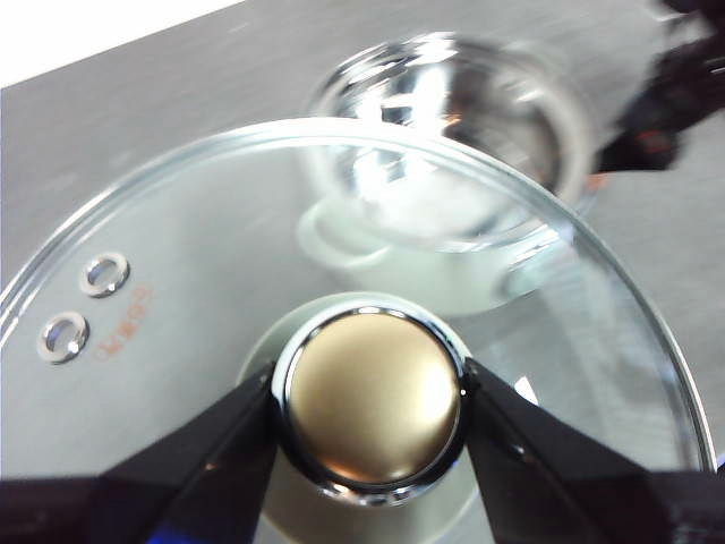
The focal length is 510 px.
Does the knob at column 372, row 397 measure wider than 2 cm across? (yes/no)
yes
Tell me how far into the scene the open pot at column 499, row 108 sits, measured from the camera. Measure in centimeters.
~50.5 cm
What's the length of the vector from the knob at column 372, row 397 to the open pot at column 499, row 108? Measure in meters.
~0.458 m
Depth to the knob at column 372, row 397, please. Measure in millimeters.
~106 mm
